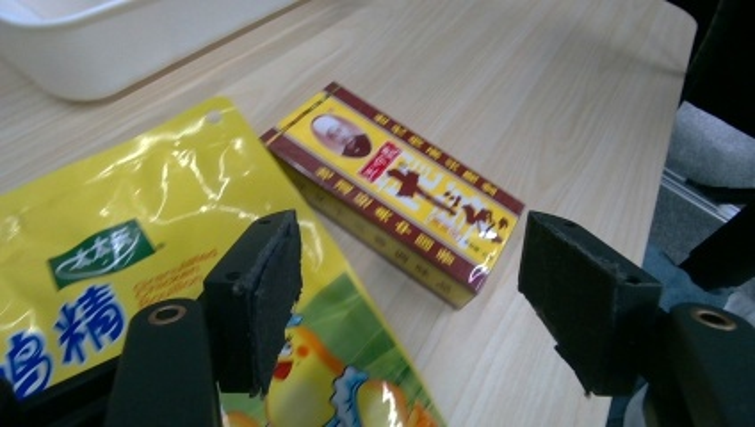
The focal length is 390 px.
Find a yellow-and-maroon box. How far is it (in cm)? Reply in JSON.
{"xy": [401, 194], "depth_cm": 17.6}
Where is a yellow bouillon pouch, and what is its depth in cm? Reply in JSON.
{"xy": [121, 226], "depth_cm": 15.1}
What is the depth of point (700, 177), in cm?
145.9
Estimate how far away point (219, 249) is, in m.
0.15
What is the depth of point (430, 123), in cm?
24.2
